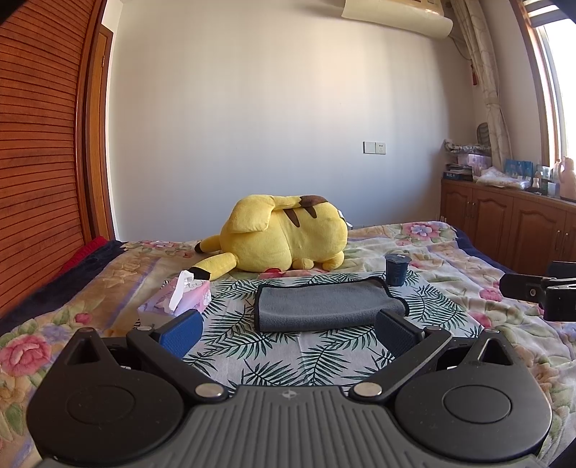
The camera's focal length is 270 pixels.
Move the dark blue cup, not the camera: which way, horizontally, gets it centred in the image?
left
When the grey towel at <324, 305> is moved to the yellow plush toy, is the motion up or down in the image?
up
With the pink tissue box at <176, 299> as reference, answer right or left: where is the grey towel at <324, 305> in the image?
right
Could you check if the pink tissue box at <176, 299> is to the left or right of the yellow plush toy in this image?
left
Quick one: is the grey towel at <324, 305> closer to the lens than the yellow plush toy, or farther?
closer
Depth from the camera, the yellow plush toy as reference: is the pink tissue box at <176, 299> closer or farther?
closer
